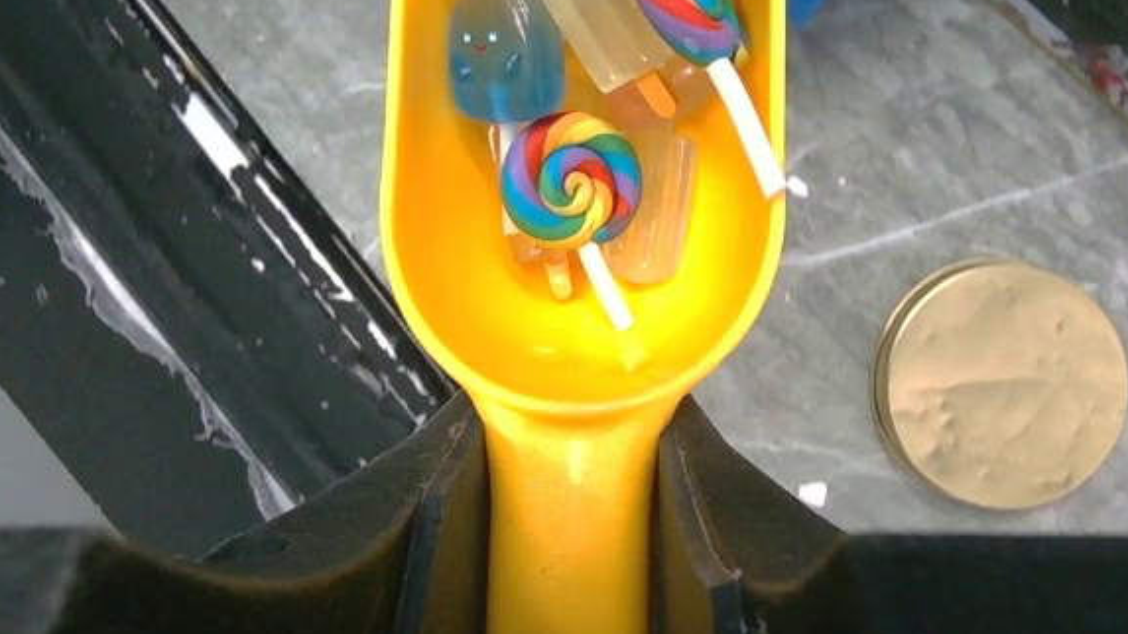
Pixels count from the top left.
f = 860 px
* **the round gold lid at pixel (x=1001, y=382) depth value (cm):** 28.6
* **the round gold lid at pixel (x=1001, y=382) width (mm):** 86
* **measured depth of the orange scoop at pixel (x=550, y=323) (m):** 0.135
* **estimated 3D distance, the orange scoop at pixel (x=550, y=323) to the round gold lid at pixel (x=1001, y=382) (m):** 0.208
